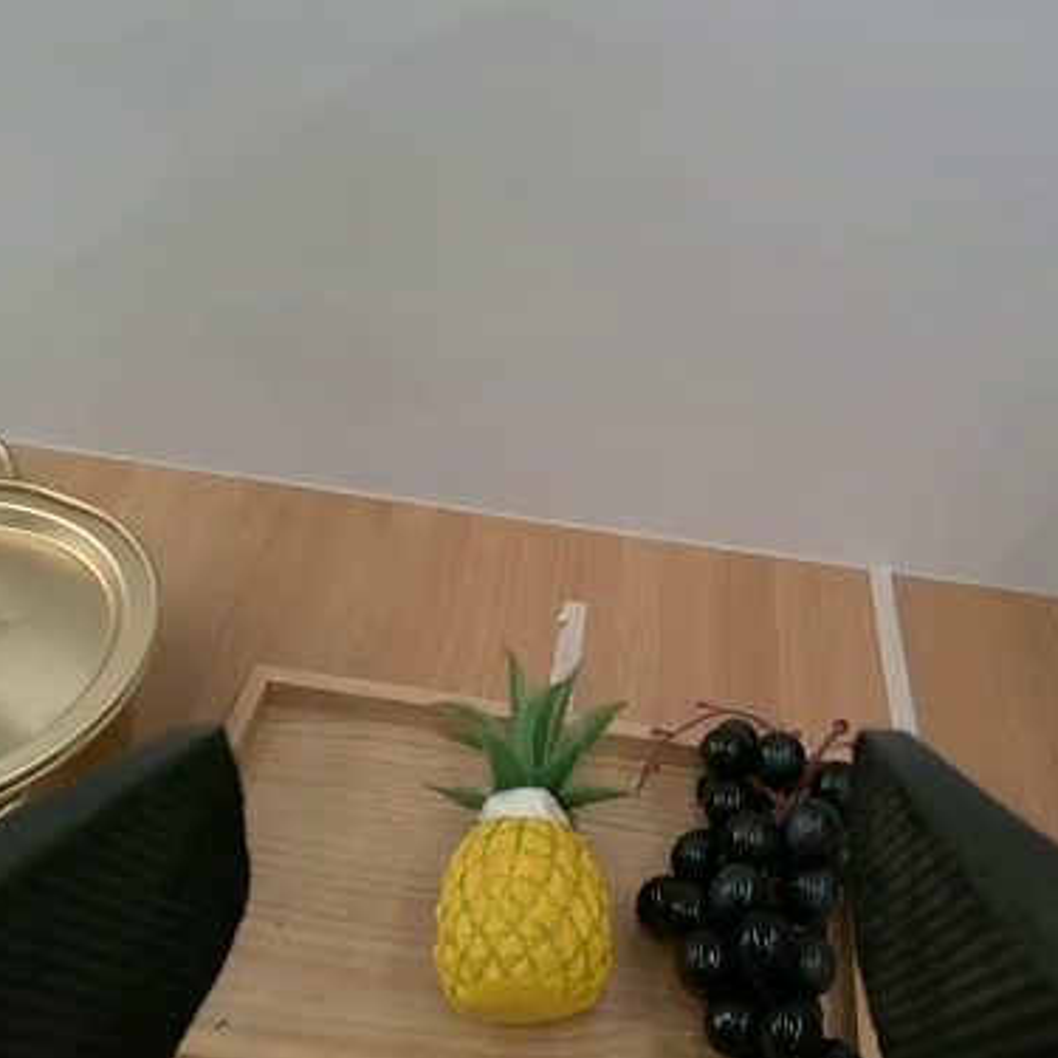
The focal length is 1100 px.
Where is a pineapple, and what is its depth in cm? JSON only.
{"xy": [523, 952], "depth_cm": 34.2}
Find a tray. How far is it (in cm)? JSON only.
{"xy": [328, 1014], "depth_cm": 36.9}
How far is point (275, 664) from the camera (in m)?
0.497
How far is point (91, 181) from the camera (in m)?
0.492
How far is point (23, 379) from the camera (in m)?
0.562
